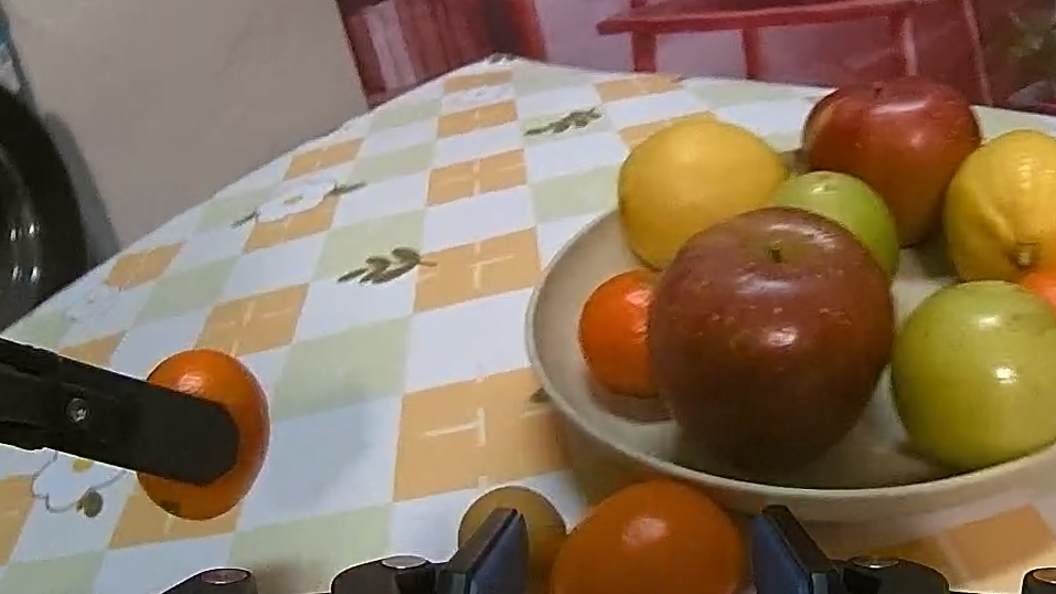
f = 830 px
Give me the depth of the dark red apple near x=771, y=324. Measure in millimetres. Maybe 182mm.
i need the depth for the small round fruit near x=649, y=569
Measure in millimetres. Somewhere near 162mm.
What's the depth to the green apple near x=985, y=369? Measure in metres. 0.169m, roughly.
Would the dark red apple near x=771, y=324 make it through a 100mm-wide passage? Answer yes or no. yes
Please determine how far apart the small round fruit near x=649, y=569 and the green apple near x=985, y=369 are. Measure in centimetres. I get 8.4cm.
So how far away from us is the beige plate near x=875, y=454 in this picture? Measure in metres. About 0.210m.
